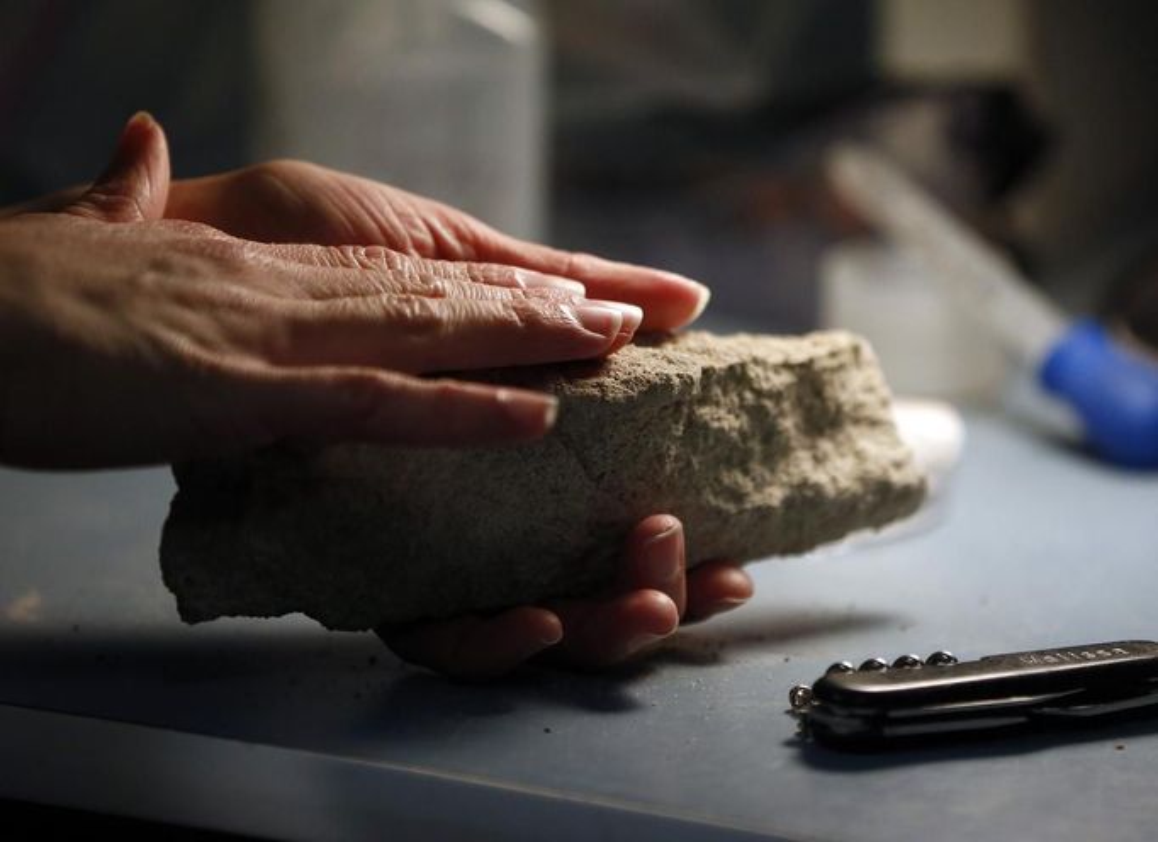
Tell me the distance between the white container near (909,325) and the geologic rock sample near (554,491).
roughly 32.9 cm
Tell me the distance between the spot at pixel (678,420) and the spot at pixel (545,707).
roughly 7.3 cm
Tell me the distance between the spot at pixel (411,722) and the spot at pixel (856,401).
roughly 14.6 cm
